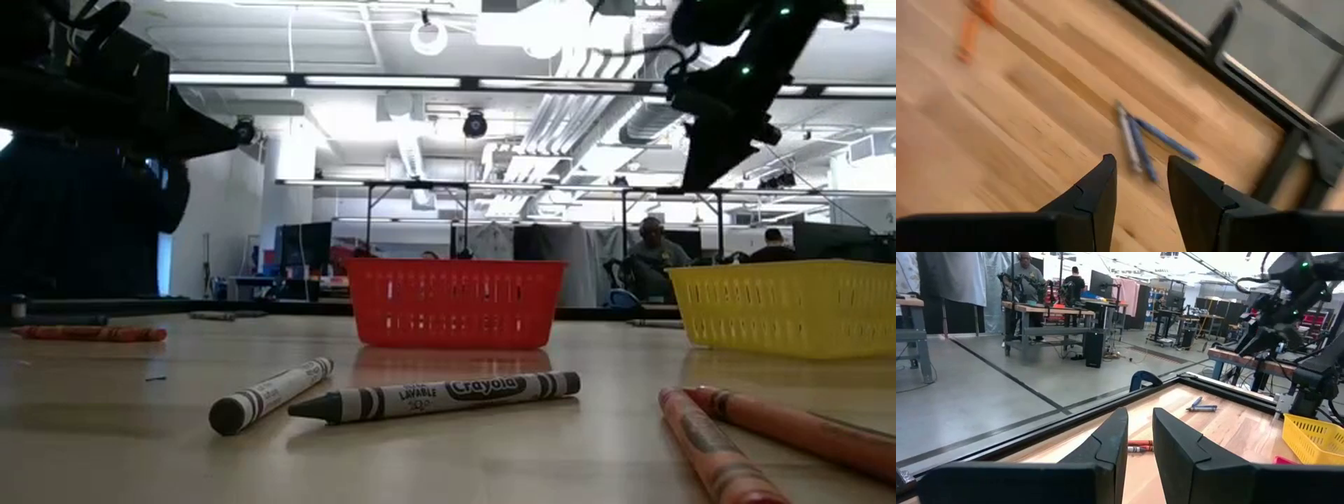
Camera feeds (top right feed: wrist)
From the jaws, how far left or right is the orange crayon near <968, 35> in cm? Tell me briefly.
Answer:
21.2 centimetres left.
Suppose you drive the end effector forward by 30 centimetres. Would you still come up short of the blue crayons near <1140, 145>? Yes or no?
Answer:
no
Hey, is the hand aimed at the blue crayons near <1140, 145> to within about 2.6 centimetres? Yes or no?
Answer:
no
